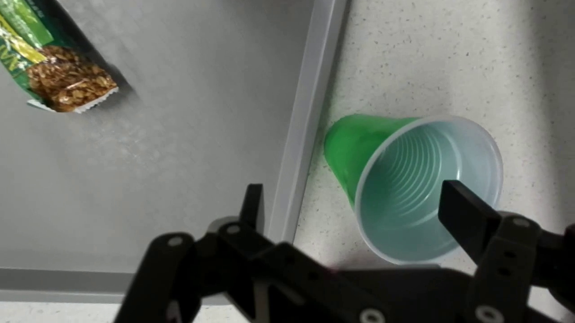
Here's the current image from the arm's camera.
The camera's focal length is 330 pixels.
Operator: I'd like the distance from the camera to the green cup at (348, 148). No need to be exact.
Robot: Approx. 9 inches.
Operator: I'd like the distance from the camera to point (144, 20). No need to be exact.
Robot: Approx. 9 inches.
Operator: I'd like the distance from the camera to point (278, 116). No need to be exact.
Robot: Approx. 11 inches.
Operator: I'd like the distance from the camera to point (275, 74). No need to be exact.
Robot: Approx. 10 inches.
Operator: I'd like the distance from the camera to point (57, 21). No need to be exact.
Robot: Approx. 8 inches.
Operator: I'd like the distance from the camera to point (177, 69). No need to be exact.
Robot: Approx. 10 inches.
Operator: What's the distance to point (343, 121) from the camera position? No need to be exact.
Robot: Approx. 11 inches.
